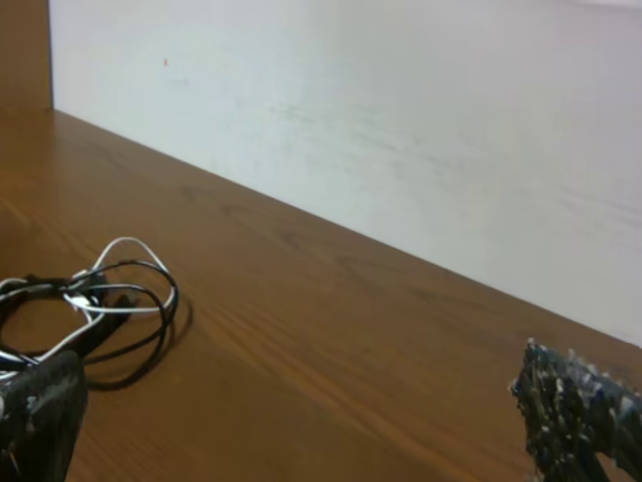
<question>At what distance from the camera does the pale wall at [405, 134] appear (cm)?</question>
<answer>Roughly 58.5 cm.</answer>
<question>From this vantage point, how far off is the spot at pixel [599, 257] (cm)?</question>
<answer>Approximately 51.5 cm.</answer>
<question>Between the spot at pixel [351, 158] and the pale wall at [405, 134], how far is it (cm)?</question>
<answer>My estimate is 8.6 cm.</answer>
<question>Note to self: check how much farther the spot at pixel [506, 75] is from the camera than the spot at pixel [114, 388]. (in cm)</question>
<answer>My estimate is 20.0 cm.</answer>
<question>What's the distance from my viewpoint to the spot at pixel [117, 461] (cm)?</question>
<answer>I'd estimate 26.5 cm.</answer>
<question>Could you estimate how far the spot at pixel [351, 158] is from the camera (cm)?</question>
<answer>Somewhere near 63.0 cm.</answer>
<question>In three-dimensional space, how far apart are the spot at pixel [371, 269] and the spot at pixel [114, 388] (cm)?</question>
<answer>~34.0 cm</answer>
